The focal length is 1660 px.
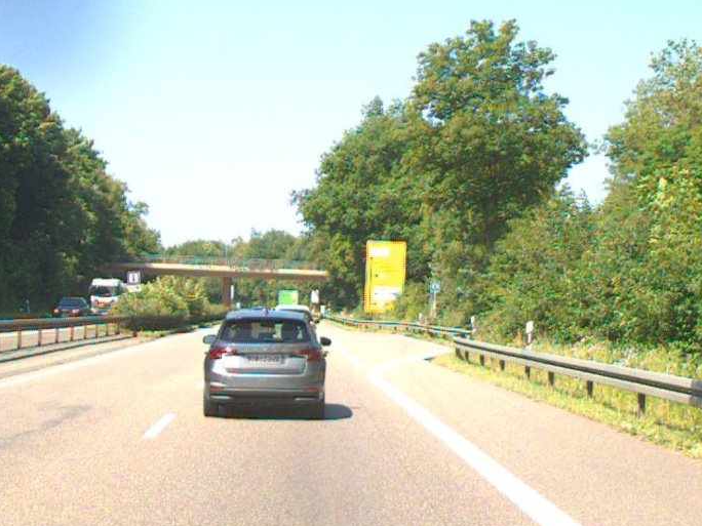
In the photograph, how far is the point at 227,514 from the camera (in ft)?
41.0

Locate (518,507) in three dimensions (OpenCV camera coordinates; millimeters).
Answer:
(1333, 1853, 13160)

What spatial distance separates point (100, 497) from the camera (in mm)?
13407

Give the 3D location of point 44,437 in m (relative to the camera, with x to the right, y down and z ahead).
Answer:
(-3.54, 1.92, 19.05)

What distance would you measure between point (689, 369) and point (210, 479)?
10.5 metres

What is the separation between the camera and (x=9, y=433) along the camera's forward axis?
64.3 feet

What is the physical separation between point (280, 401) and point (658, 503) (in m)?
8.68

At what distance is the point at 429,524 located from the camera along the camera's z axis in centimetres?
1195

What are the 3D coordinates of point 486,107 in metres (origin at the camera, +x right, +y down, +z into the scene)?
(5.54, -6.03, 67.65)

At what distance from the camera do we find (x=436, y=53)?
71.3 metres

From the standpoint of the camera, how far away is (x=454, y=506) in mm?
13325

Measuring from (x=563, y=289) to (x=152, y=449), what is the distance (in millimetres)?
23067

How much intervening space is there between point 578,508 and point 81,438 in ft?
25.9

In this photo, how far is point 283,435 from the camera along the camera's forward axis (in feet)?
65.6

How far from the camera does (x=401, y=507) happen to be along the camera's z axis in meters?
13.1

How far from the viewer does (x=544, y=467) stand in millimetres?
16683
